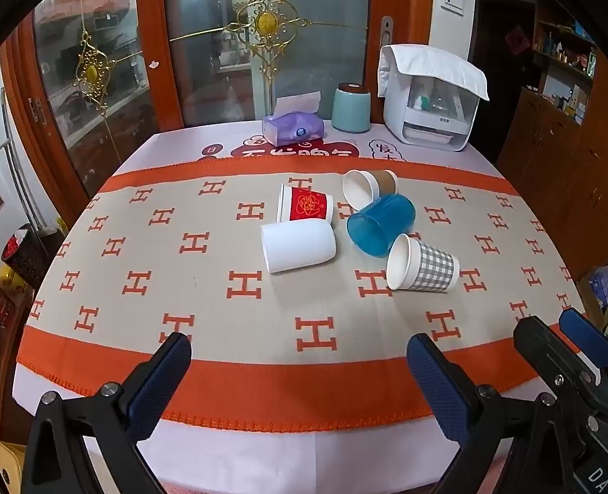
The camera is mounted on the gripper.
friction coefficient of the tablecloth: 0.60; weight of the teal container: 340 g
### Let me know the depth of the blue plastic cup located at column 381, row 224. In cm, please.
It's 32.8 centimeters away.

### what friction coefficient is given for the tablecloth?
the tablecloth's friction coefficient is given as 0.60.

### What's the range from the camera to the red paper cup located at column 307, row 204? In cm, please.
Close to 35.8 centimeters.

### Farther one, the grey checked paper cup located at column 423, row 264 or the purple tissue pack located at column 293, row 127?
Probably the purple tissue pack.

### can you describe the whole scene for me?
a table with a beige and orange cloth covered in h-shaped patterns has five cups lying on their sides near the middle. behind them are a purple tissue pack, a teal container and a white appliance with a cloth on top. there are wood-framed glass doors in the background, and dark gripper fingers show at the bottom of the photo.

### From the camera, how far is point column 209, row 244? In cm, please.
Roughly 37.7 centimeters from the viewpoint.

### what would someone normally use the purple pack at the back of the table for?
it holds tissues for wiping hands, faces or small spills.

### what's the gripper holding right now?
nothing, it's empty

